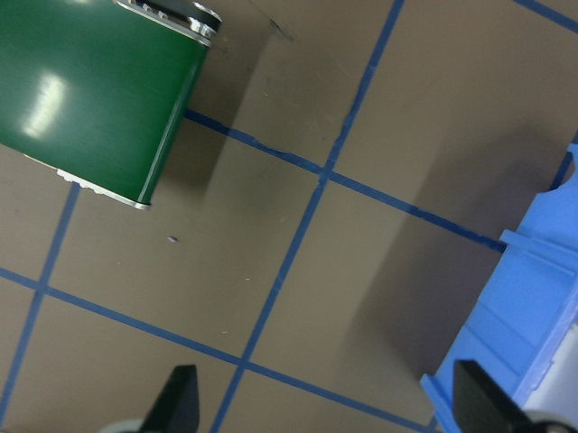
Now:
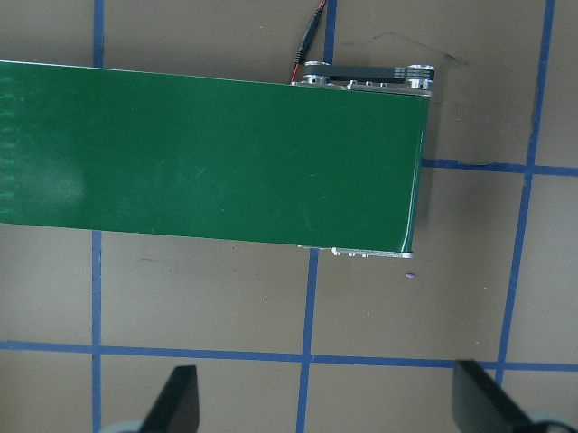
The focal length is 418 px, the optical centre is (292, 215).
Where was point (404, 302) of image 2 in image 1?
[159, 265]
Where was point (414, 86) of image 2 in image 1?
[194, 28]
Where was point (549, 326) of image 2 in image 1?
[303, 340]
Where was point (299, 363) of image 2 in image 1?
[33, 290]
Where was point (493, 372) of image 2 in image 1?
[233, 367]
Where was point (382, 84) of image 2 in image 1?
[161, 14]
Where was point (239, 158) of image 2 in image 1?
out of view
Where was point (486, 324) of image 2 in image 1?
[238, 316]
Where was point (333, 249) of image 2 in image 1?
[60, 171]
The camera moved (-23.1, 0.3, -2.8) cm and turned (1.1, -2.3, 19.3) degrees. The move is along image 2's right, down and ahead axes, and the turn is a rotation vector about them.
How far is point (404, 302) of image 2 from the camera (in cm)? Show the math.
In image 1: (159, 265)
Lens distortion: small
Corrected for the turn = (159, 265) rotated by (-1.1, 2.3, -19.3) degrees = (202, 311)
Shift in x = 202 - 404 = -202 px
Pixels from centre = 202 - 292 = -90 px
Depth = (focal length × move right - pixels from centre × move ahead) / shift = (418 × (-23.1) - (-90) × (-2.8)) / (-202) = (-9655.8 - 252) / (-202) = -9907.8 / (-202) = 49.0 cm
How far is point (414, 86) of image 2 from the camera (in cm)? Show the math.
In image 1: (194, 28)
Lens distortion: small
Corrected for the turn = (194, 28) rotated by (-1.1, 2.3, -19.3) degrees = (158, 79)
Shift in x = 158 - 414 = -256 px
Pixels from centre = 158 - 292 = -134 px
Depth = (focal length × move right - pixels from centre × move ahead) / shift = (418 × (-23.1) - (-134) × (-2.8)) / (-256) = (-9655.8 - 375.2) / (-256) = -10031 / (-256) = 39.2 cm
